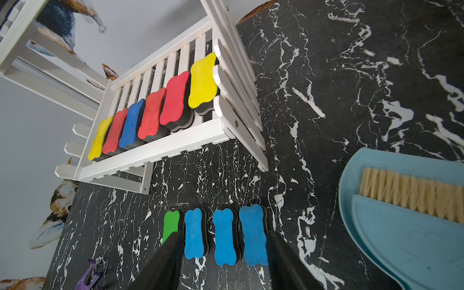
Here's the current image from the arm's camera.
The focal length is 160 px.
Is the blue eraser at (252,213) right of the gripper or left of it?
Right
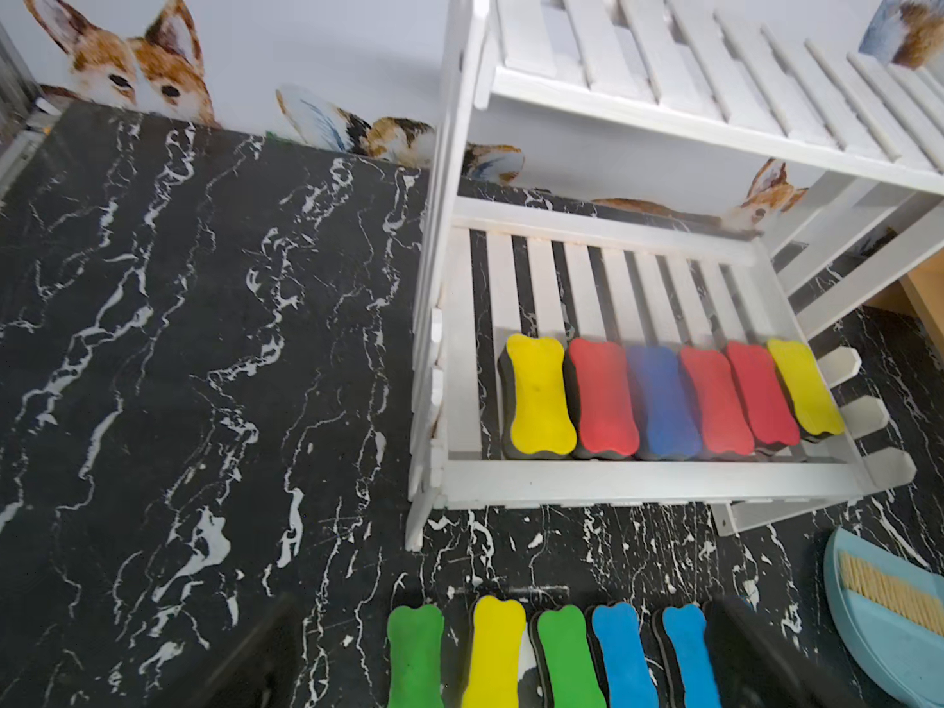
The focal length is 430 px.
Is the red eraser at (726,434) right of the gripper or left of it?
Right
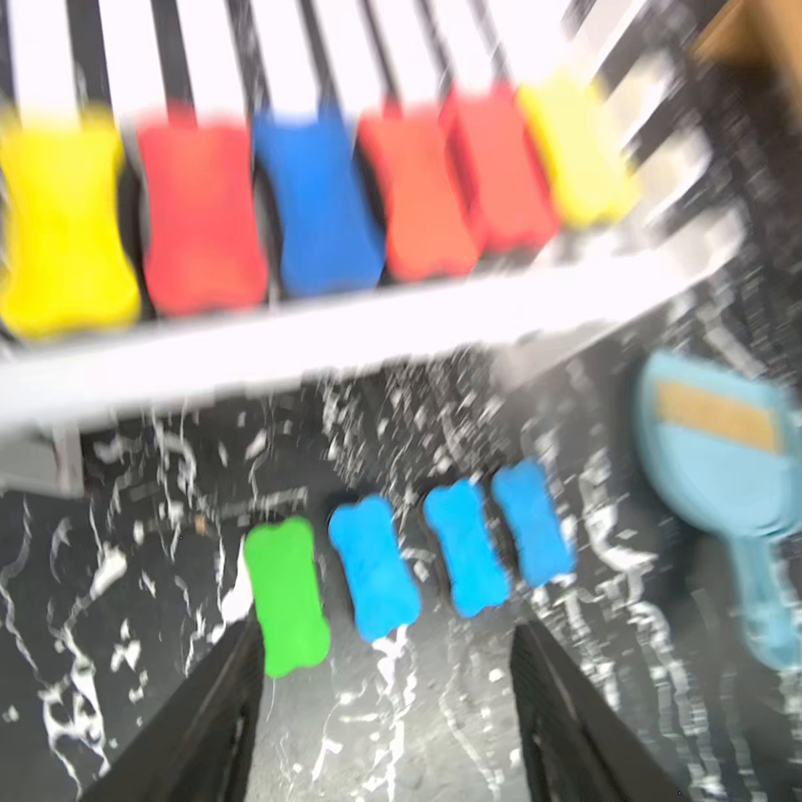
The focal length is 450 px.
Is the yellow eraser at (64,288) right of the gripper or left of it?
Left
